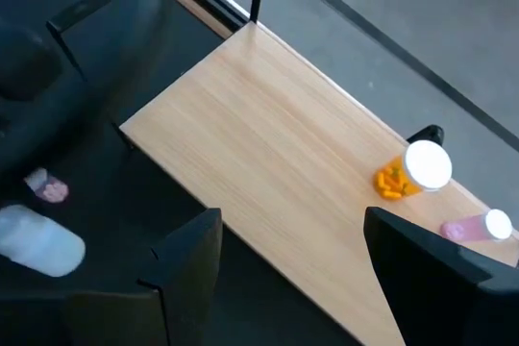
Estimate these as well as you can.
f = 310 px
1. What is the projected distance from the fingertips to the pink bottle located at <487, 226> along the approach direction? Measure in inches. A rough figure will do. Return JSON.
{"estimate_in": 6}
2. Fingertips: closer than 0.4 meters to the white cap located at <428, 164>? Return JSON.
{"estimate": true}
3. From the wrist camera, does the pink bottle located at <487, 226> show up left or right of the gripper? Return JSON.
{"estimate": "right"}
